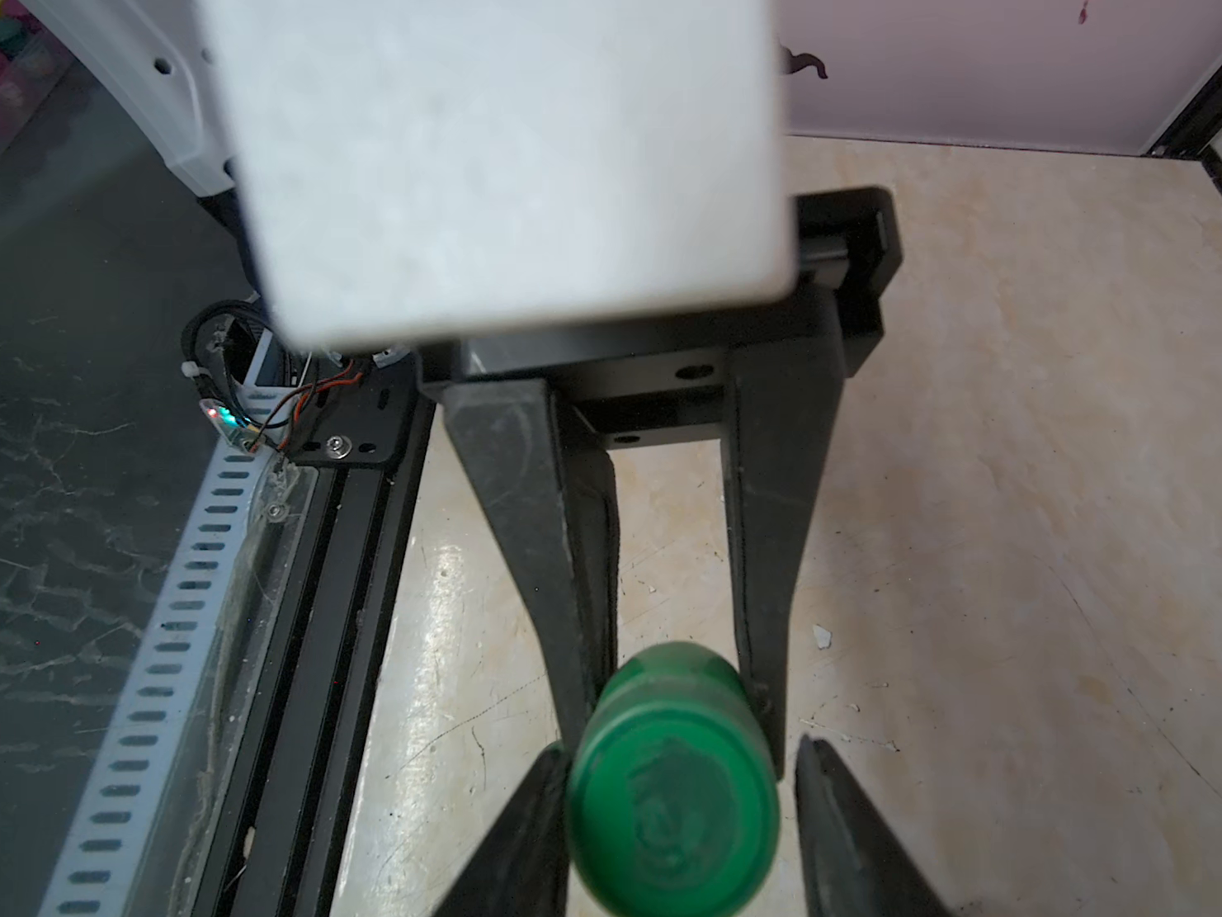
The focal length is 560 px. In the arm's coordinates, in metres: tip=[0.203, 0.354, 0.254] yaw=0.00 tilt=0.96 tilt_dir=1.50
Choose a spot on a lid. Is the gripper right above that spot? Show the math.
Lid: pixel (671, 829)
Where the gripper would land: (684, 775)
Offset right in the picture ≈ -0.003 m
Offset up in the picture ≈ -0.007 m
Picture right, in the arm's axes = (cos(yaw), sin(yaw)) = (cos(0.00), sin(0.00)) = (1.000, 0.000)
Picture up, in the arm's axes = (-sin(yaw), cos(yaw)) = (0.000, 1.000)
Move = offset right * picture right + offset up * picture up = -0.003 * (1.000, 0.000) + (-0.007) * (0.000, 1.000) = (-0.003, -0.007) m
Target = tip + move = (0.203, 0.354) + (-0.003, -0.007) = (0.200, 0.347) m
Length of the move = sqrt((-0.003)^2 + (-0.007)^2) = 0.008 m
Lined up (within 0.02 m)? 0.008 < 0.02, so yes
